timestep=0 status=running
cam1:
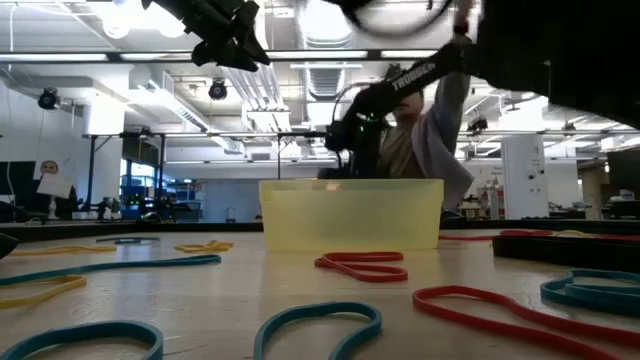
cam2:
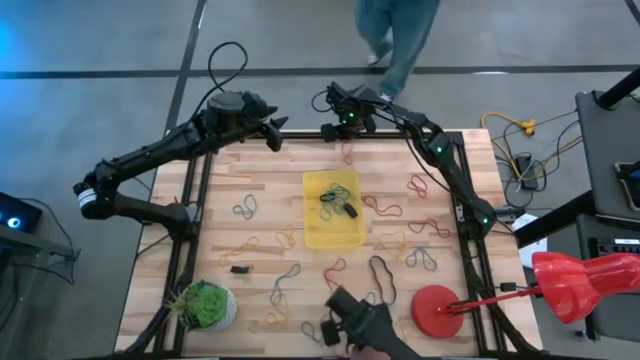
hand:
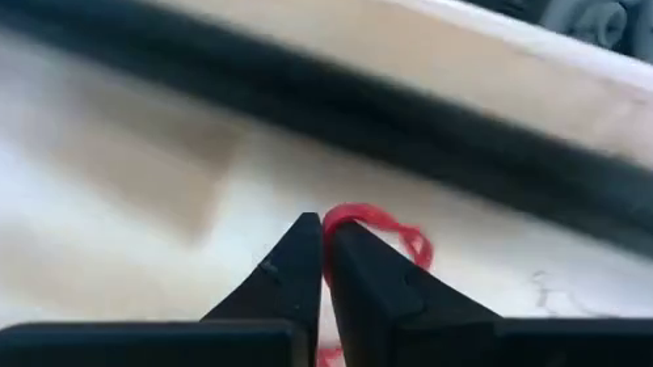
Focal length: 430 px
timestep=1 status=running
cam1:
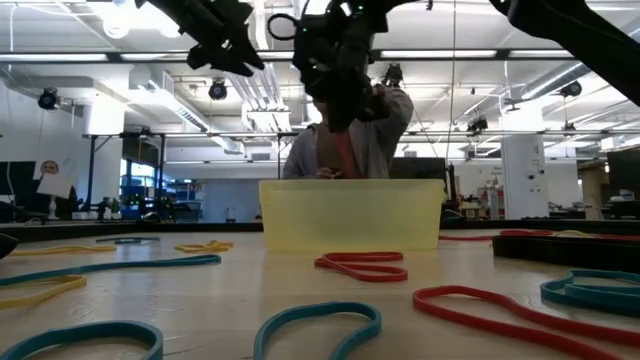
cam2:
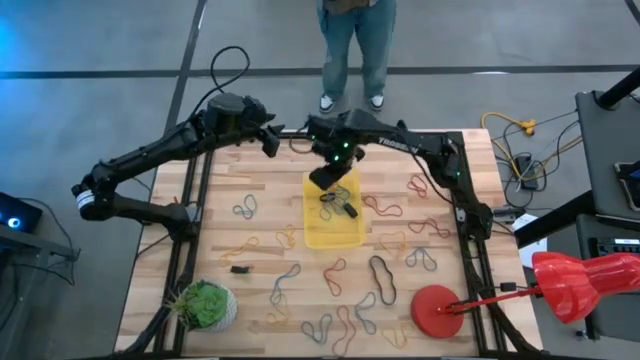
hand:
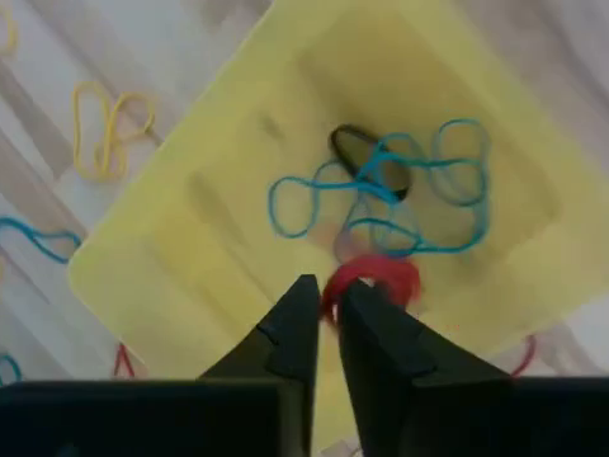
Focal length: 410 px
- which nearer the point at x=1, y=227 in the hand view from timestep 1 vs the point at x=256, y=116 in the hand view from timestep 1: The point at x=256, y=116 in the hand view from timestep 1.
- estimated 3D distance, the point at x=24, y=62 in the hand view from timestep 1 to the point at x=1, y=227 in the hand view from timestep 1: 0.142 m.
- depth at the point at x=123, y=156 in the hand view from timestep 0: 0.128 m.
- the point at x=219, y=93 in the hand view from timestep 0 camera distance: 0.105 m.
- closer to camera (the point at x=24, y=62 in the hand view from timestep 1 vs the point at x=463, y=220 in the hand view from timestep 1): The point at x=463, y=220 in the hand view from timestep 1.
